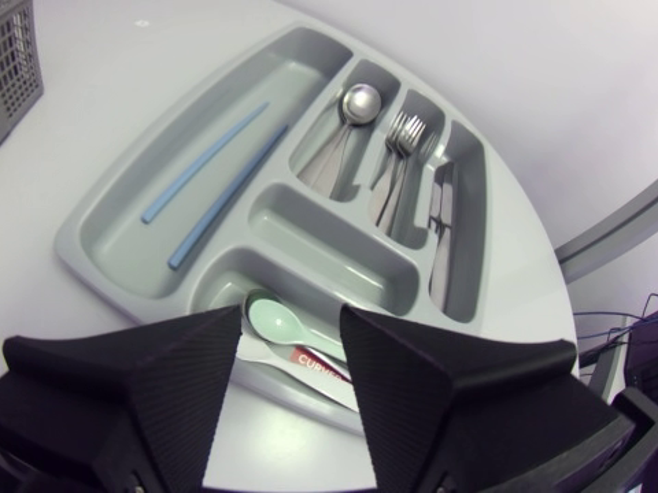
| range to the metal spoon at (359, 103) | 0.32 meters. |
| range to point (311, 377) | 0.19 meters. |
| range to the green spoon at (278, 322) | 0.19 meters. |
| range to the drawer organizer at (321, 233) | 0.22 meters. |
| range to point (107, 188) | 0.15 meters. |
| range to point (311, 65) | 0.34 meters. |
